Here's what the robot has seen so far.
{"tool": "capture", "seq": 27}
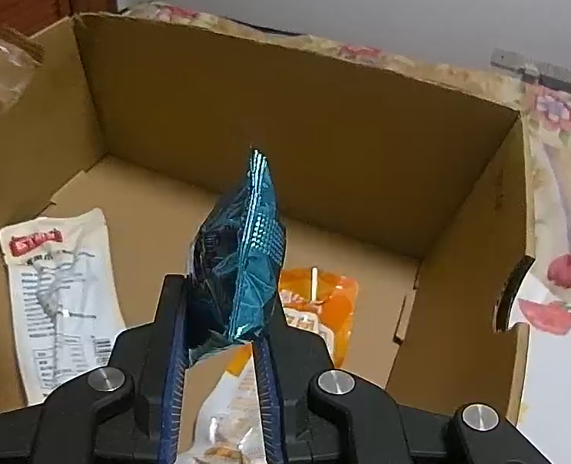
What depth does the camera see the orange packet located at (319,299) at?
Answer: The depth is 10.6 inches.
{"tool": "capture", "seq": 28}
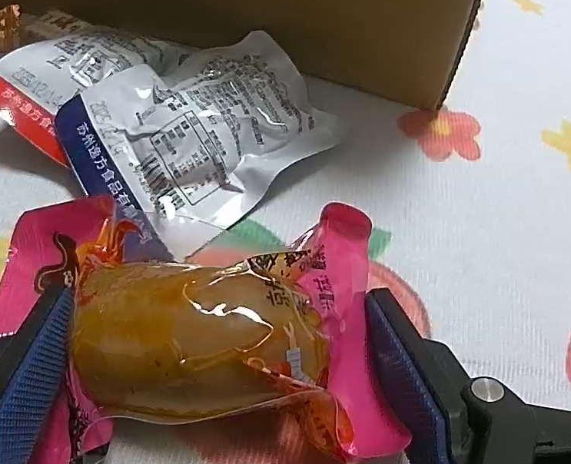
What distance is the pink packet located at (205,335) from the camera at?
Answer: Maybe 3.4 inches.
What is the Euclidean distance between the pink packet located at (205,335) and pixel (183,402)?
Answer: 0.6 inches or so.
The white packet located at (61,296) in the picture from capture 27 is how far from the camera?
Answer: It's 9.9 inches away.
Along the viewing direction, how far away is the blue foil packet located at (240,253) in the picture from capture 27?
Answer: 3.7 inches or so.
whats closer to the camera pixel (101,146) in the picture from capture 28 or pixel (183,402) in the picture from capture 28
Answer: Pixel (183,402) in the picture from capture 28 is closer to the camera.
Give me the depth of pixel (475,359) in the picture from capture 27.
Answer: It's 6.3 inches away.
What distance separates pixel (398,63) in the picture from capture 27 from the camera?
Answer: I'd say 45.7 inches.
